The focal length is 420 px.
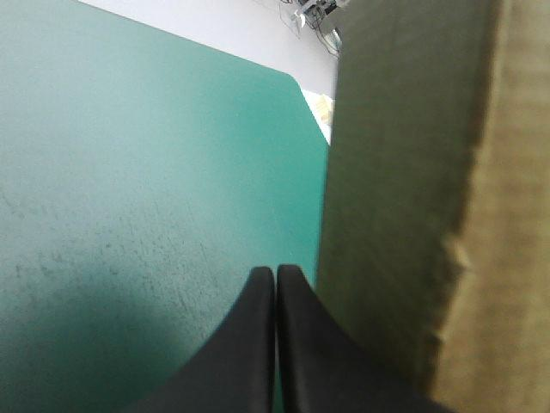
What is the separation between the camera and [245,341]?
8.0 centimetres

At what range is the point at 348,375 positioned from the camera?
67 mm

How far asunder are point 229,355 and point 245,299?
0.070 feet

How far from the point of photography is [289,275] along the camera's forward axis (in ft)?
0.352

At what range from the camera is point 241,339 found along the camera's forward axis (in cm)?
8.0

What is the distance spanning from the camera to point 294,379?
6.9cm

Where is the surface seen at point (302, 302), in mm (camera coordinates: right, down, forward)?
(7, 26, 94)

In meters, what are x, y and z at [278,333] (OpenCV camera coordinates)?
(0.002, 0.037, 0.106)

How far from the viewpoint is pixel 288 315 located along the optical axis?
0.089 m

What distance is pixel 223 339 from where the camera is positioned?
80 millimetres

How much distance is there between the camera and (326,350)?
0.248ft

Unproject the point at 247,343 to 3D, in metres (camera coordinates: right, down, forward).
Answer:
(-0.004, 0.029, 0.078)

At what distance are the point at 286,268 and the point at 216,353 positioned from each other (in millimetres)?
42

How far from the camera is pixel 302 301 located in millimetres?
94
